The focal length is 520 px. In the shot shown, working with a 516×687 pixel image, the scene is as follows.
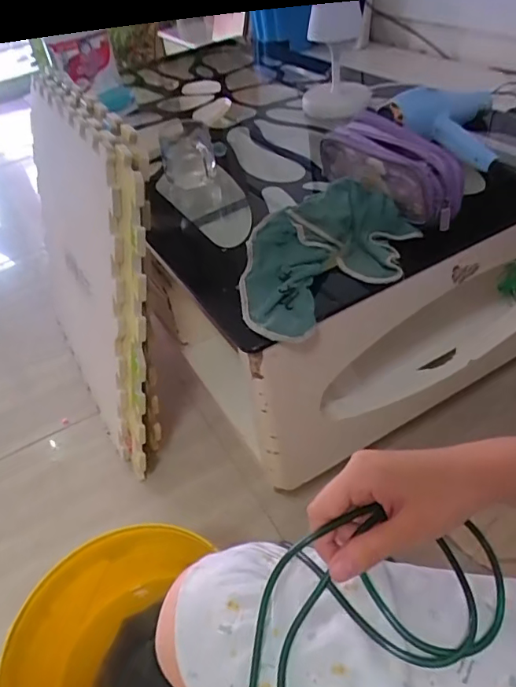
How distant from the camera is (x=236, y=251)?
0.689 metres

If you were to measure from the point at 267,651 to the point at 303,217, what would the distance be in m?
0.489

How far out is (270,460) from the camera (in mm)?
712

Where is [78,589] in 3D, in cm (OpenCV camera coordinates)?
(-21.2, 29.0, 61.2)

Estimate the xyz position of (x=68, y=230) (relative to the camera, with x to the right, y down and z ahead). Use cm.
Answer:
(-34.5, -20.6, 94.7)

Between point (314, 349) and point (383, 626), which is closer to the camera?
point (383, 626)

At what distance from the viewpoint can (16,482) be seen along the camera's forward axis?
3.314 ft

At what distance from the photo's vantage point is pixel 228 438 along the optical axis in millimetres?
989

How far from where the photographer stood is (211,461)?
978 millimetres

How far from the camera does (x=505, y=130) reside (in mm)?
856

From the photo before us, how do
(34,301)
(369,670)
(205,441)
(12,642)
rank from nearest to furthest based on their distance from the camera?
(369,670)
(12,642)
(205,441)
(34,301)

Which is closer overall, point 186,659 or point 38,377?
point 186,659

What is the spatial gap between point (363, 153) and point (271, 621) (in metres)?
0.549

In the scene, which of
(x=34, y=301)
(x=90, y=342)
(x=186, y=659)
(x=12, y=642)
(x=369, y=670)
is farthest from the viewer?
(x=34, y=301)

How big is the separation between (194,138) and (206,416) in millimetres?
516

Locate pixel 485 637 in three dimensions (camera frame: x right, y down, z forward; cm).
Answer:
(14.4, 18.6, 32.8)

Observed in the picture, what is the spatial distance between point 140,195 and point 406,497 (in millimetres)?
487

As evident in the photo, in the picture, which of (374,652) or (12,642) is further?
(12,642)

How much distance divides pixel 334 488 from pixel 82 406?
0.851 meters

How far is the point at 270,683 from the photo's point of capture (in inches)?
13.02

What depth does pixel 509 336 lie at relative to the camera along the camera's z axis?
84.4 centimetres

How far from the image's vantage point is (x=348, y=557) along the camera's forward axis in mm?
325

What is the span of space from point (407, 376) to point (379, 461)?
502mm
